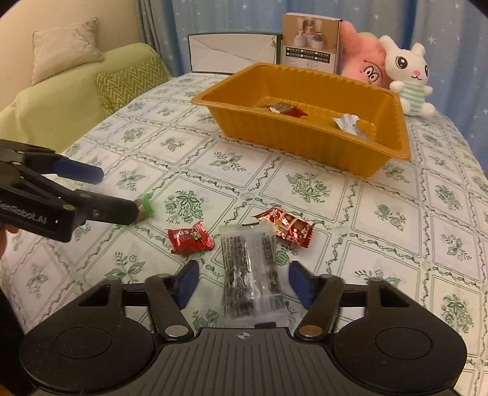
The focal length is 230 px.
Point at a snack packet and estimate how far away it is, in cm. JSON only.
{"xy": [187, 241], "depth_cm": 18.1}
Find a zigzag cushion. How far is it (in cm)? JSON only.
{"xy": [119, 87], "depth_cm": 94.4}
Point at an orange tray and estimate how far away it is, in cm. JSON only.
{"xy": [324, 95], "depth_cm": 34.7}
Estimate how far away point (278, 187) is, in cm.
24.2
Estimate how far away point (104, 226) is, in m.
0.216
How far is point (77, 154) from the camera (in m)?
0.323
